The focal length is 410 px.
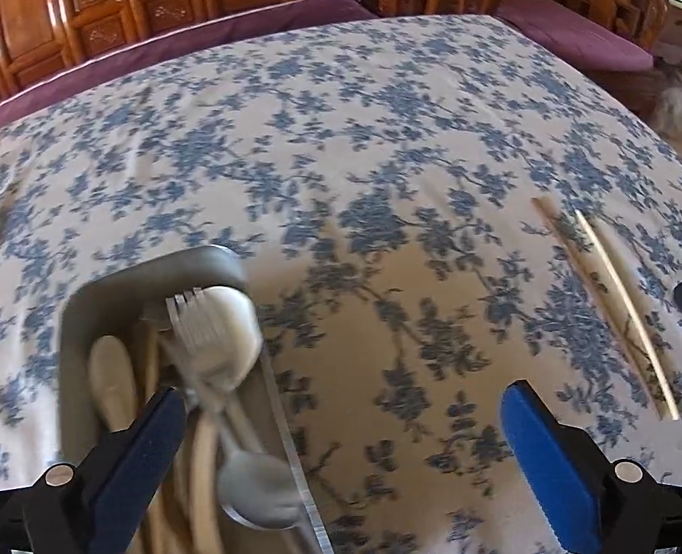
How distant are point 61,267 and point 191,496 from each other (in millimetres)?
242

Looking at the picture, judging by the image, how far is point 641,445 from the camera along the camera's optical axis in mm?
197

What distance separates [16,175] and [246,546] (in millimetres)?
516

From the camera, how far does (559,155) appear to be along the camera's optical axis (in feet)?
1.208

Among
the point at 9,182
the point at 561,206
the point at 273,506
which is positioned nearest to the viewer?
the point at 273,506

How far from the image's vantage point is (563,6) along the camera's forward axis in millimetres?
1063

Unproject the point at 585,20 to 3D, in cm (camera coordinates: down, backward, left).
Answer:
(-83.1, -96.9, -79.0)

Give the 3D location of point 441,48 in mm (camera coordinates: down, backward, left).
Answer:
(-337, -529, -147)

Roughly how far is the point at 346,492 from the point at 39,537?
17.9 centimetres

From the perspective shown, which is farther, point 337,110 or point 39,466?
point 337,110

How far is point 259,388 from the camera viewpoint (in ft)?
0.784

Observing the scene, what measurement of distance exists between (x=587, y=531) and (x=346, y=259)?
0.820 ft

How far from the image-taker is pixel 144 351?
247 millimetres

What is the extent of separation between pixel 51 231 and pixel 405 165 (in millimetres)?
347

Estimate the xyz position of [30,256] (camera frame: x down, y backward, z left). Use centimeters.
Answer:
(-2.0, -31.7, 30.1)

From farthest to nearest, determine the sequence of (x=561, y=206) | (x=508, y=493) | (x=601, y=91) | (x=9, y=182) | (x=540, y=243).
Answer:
(x=601, y=91)
(x=9, y=182)
(x=561, y=206)
(x=540, y=243)
(x=508, y=493)

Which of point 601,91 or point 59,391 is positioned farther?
point 601,91

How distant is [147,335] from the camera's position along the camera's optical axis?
0.829 feet

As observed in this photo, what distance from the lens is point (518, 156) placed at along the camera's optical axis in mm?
365

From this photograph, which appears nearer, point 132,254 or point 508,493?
point 508,493

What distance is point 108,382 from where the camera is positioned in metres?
0.223

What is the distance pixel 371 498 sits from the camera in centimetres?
19.9

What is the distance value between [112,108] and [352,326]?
467 mm
